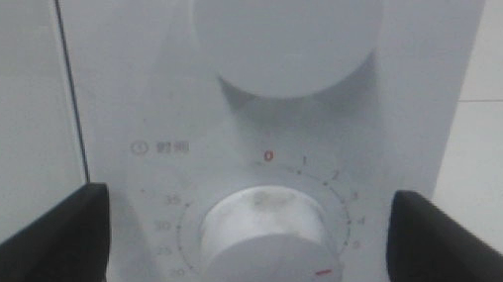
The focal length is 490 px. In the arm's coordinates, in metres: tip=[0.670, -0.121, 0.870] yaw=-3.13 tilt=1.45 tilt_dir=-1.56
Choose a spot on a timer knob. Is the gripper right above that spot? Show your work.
Timer knob: pixel (270, 264)
Spot straight below the gripper: (255, 221)
Gap right in the image ≈ 0.004 m
Gap up in the image ≈ -0.002 m
Image right, in the arm's axes = (cos(yaw), sin(yaw)) = (cos(-3.13), sin(-3.13)) = (-1.000, -0.012)
Image up, in the arm's axes = (-sin(yaw), cos(yaw)) = (0.012, -1.000)
Move = gap right · image right + gap up · image up = 0.004 · (-1.000, -0.012) + (-0.002) · (0.012, -1.000) = (-0.004, 0.002) m
Goal = tip + move = (0.670, -0.121) + (-0.004, 0.002) = (0.666, -0.119) m
Length of the move = √((-0.004)² + 0.002²) = 0.004 m
Lined up (within 0.02 m)? 0.004 < 0.02, so yes
